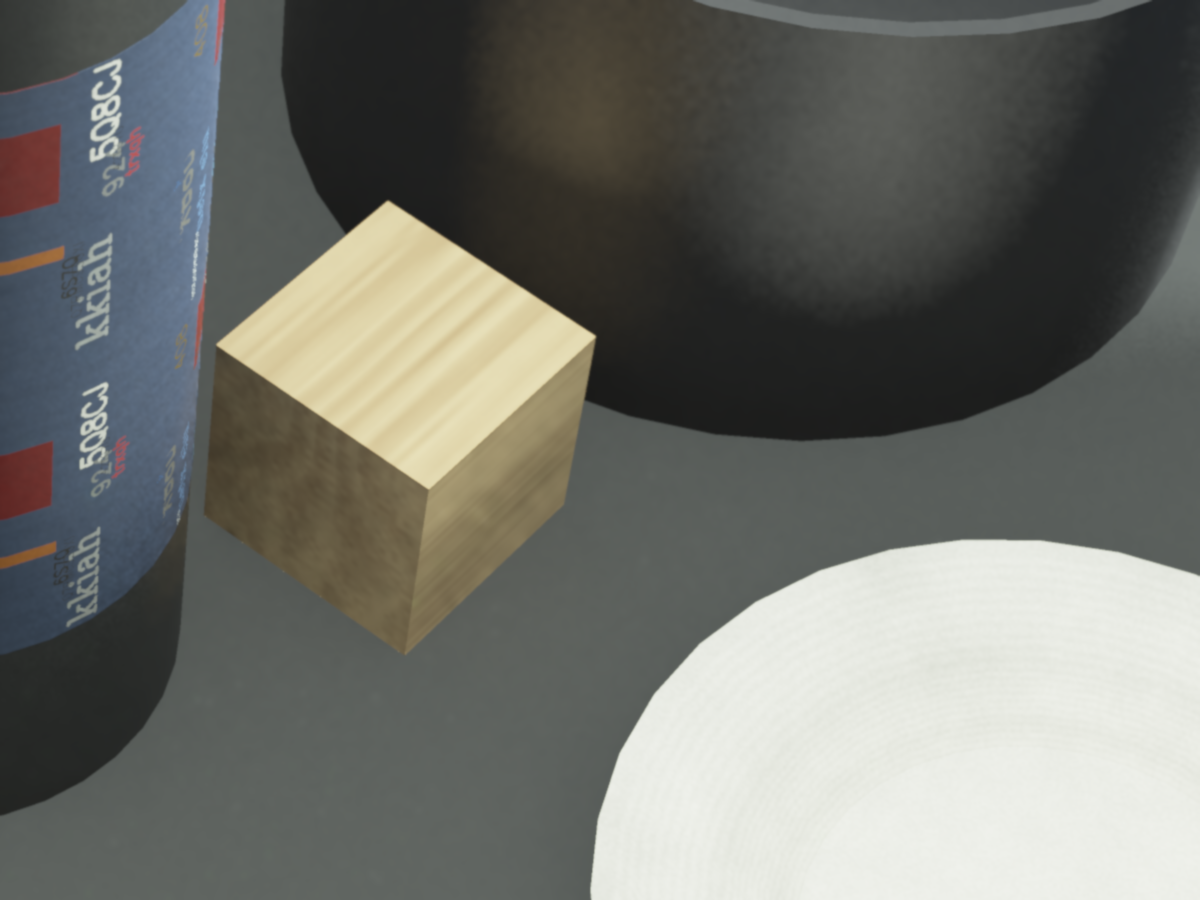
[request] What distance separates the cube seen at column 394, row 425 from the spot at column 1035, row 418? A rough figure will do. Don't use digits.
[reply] Five inches.
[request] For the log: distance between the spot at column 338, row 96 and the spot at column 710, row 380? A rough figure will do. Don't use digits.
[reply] Three inches.
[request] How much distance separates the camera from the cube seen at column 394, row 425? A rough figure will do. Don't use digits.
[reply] Twenty-two inches.
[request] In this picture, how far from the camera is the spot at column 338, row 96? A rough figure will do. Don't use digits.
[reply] Twenty-four inches.
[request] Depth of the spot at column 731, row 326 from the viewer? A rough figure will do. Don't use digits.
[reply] Twenty-four inches.
